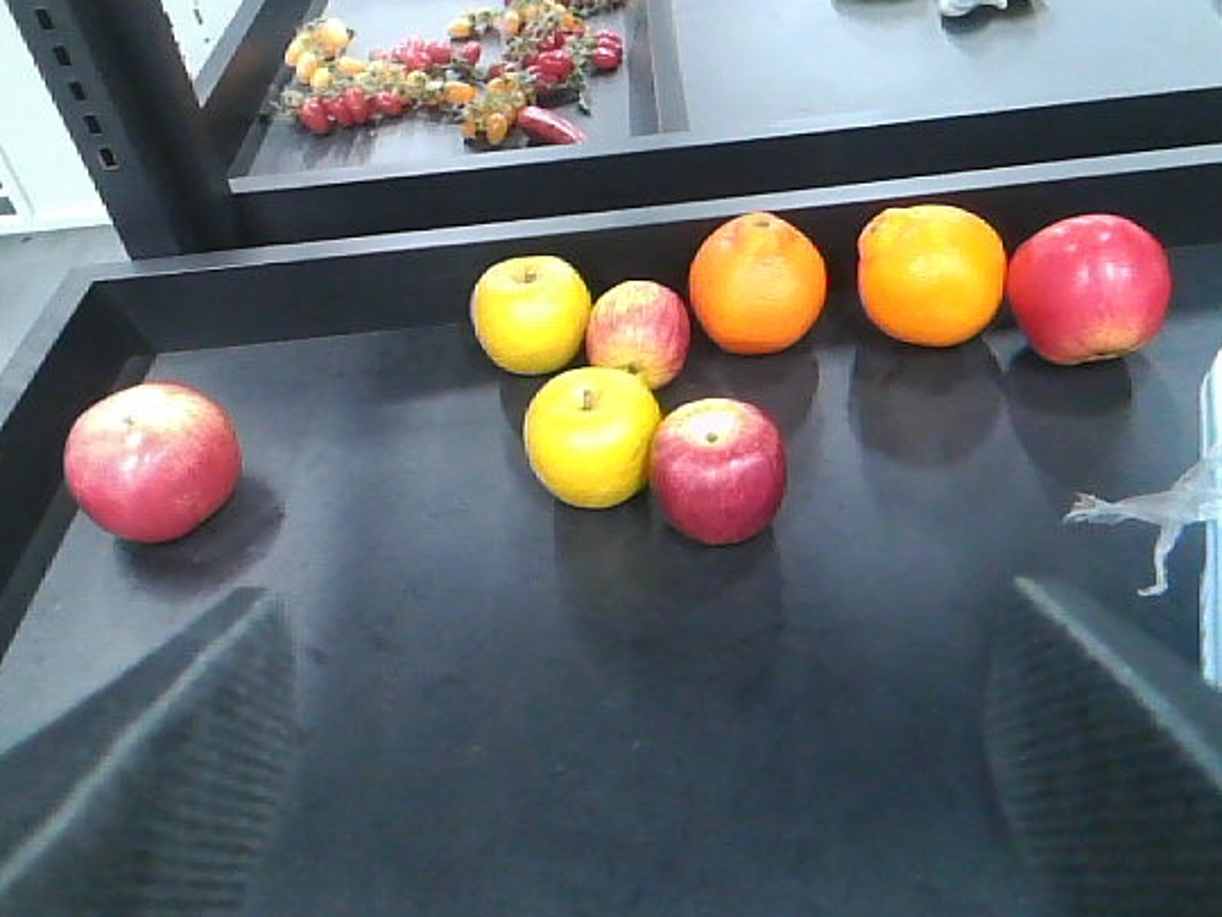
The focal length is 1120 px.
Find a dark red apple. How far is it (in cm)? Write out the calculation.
Position in the image: (152, 453)
Opposite edges: (118, 391), (188, 531)
Apparent size = √((188 − 118)² + (531 − 391)²) = 157 px
True size ≈ 9.1 cm
Distance from the camera = focal length × true size ÷ apparent size = 1120 × 9.1 ÷ 157 = 64.9 cm
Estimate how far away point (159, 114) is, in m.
0.773
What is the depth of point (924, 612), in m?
0.579
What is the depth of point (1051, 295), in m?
0.673
